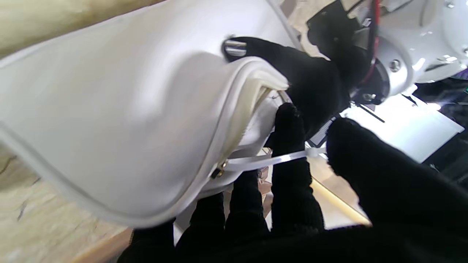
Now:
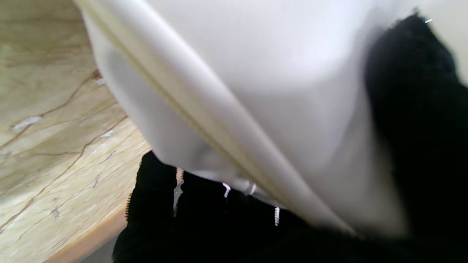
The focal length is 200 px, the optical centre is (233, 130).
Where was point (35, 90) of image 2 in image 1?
out of view
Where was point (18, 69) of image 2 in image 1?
out of view
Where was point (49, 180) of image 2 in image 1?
out of view
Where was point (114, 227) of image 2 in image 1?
out of view
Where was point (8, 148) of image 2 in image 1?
out of view
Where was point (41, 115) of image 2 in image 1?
out of view
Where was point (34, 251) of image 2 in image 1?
out of view
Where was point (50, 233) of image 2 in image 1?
out of view
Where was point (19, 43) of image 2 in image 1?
out of view
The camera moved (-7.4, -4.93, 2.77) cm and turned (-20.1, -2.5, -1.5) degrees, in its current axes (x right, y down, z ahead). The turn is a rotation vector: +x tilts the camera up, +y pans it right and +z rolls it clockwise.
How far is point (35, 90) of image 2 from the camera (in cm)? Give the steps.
In image 1: out of view, so can't triangulate
Depth by eye ≈ 8.1 cm
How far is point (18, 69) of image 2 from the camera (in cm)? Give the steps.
In image 1: out of view, so can't triangulate
Depth by eye ≈ 7.0 cm
